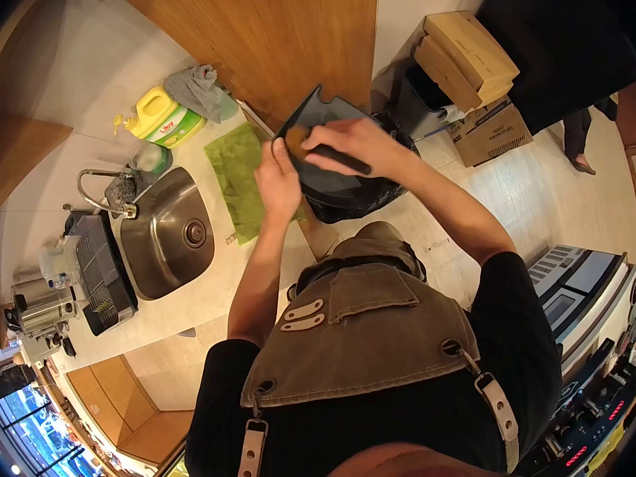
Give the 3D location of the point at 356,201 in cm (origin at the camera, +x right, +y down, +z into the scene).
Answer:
(7.6, -7.3, 47.9)

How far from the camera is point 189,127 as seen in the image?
0.552 meters

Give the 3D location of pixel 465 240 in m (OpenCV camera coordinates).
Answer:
(0.239, 0.003, 0.344)

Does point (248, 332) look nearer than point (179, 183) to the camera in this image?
Yes

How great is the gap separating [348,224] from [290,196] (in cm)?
113.0

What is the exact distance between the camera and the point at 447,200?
333mm

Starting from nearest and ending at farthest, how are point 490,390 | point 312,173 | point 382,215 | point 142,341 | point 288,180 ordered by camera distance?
point 490,390 → point 288,180 → point 312,173 → point 142,341 → point 382,215

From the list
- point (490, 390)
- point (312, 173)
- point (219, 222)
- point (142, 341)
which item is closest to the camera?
point (490, 390)

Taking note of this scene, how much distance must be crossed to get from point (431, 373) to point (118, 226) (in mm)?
1037

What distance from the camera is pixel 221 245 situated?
61.8 cm

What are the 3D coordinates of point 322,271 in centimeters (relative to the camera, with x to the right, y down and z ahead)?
(0.8, 6.3, 46.1)

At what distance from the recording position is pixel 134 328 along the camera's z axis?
2.303 ft

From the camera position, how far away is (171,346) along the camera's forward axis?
65.71 inches

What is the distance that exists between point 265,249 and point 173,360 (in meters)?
2.106

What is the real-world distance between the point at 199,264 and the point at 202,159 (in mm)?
459

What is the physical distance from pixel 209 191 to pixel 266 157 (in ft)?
1.089

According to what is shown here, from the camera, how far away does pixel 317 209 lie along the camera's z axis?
94.9 cm

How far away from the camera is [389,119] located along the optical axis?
0.883 m

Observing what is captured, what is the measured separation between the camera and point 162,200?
0.820m

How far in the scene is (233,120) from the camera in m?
0.586

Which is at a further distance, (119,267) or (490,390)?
(119,267)

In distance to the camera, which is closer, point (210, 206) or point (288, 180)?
point (288, 180)

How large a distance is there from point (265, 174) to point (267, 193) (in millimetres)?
31
